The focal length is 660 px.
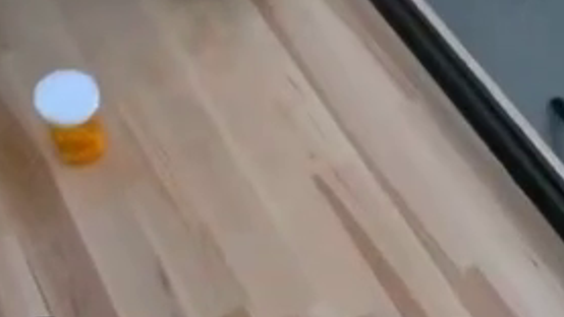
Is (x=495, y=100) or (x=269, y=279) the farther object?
(x=495, y=100)

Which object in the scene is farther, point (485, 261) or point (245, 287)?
point (485, 261)

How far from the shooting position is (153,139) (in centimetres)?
52.4

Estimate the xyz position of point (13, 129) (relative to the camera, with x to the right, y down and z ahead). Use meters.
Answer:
(-0.215, -0.024, 0.514)

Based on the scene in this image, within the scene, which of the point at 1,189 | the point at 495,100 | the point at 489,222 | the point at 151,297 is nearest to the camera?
the point at 151,297

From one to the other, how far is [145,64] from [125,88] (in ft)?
0.100

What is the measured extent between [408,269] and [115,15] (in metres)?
0.330

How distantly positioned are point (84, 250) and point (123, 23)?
0.218 m

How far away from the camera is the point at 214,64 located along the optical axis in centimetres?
56.9

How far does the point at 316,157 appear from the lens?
1.739 ft

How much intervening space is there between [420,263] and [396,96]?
148 millimetres

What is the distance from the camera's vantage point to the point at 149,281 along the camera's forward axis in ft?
1.509

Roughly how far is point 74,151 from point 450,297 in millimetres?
294

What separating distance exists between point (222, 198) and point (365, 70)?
172mm

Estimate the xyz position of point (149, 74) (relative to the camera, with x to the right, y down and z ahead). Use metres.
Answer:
(-0.112, -0.070, 0.556)

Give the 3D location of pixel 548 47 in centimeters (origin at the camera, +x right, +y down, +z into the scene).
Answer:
(65.4, -26.9, 177.6)

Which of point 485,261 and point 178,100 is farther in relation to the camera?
point 178,100

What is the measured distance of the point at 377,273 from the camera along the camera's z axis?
1.588 ft

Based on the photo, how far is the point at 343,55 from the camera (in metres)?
0.586

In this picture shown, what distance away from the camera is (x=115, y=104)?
0.536 meters

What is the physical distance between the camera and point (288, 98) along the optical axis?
557mm

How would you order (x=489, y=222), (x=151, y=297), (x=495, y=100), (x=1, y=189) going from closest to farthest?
1. (x=151, y=297)
2. (x=1, y=189)
3. (x=489, y=222)
4. (x=495, y=100)

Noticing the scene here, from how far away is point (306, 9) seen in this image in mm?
611
